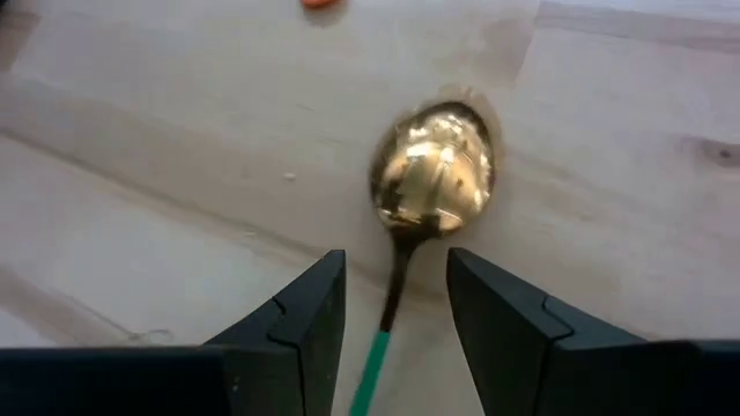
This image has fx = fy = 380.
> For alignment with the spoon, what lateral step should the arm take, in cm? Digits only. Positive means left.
-1
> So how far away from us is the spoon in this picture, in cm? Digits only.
12
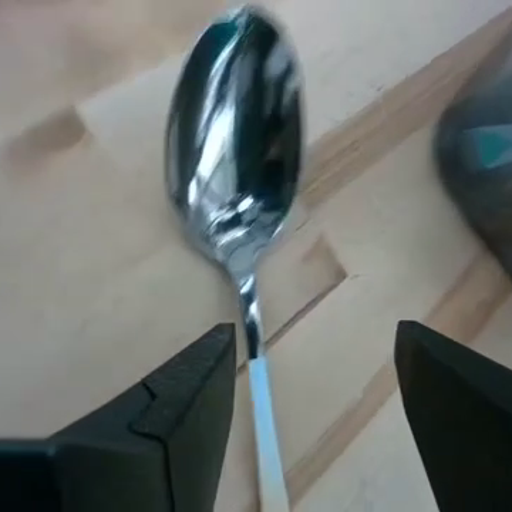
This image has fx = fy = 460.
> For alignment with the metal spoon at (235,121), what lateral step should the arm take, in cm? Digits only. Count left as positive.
2
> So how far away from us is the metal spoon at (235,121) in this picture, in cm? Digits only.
12
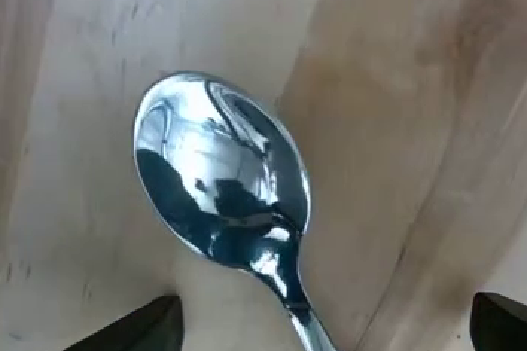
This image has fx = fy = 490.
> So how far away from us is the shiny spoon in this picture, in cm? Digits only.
9
